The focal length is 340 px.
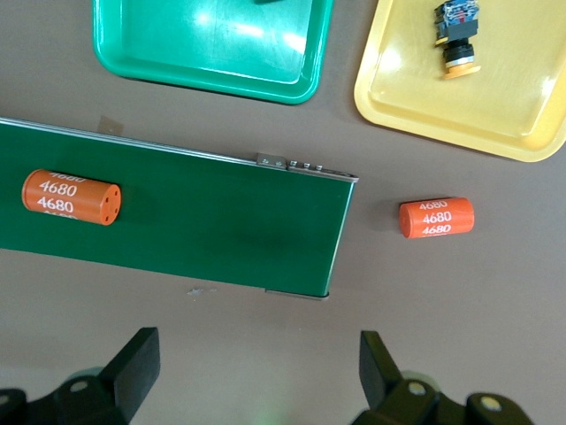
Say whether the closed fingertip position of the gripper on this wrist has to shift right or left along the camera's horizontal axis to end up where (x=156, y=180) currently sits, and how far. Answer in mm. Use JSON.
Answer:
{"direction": "left", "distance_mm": 132}

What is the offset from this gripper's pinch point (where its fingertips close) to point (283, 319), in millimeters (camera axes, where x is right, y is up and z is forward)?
(8, -101, 360)

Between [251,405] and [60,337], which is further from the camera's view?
[251,405]

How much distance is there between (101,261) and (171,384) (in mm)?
281

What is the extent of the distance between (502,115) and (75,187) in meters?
0.503

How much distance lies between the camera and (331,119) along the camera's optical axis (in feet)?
1.392

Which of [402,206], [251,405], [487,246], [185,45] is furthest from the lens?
[251,405]

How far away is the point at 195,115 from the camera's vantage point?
0.423 m

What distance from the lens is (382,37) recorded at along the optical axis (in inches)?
15.41

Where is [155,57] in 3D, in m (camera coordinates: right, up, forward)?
(-0.153, 0.183, 0.399)

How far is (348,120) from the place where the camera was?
1.395 ft

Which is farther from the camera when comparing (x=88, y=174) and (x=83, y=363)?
(x=83, y=363)

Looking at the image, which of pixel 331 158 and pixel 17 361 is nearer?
pixel 331 158

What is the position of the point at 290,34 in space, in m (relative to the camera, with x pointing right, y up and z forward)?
(0.006, 0.207, 0.391)

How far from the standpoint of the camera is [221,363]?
1.818ft

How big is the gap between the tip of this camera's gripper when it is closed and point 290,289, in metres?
0.264

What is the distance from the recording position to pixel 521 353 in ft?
1.799

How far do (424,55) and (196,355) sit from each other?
53.6cm

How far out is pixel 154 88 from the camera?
0.411 m

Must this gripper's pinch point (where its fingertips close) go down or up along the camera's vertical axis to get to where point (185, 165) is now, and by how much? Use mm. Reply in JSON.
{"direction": "up", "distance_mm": 113}

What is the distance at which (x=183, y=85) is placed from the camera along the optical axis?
411 millimetres

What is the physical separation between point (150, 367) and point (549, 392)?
70.6 centimetres

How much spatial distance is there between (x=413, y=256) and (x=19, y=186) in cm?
50.1

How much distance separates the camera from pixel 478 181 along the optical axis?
45.1 cm

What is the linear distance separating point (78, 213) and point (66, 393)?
29.9cm

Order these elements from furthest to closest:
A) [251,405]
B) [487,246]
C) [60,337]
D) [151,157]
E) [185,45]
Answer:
[251,405] > [60,337] > [487,246] > [185,45] > [151,157]

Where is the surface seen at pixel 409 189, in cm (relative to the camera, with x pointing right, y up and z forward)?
(16.6, 3.3, 45.6)
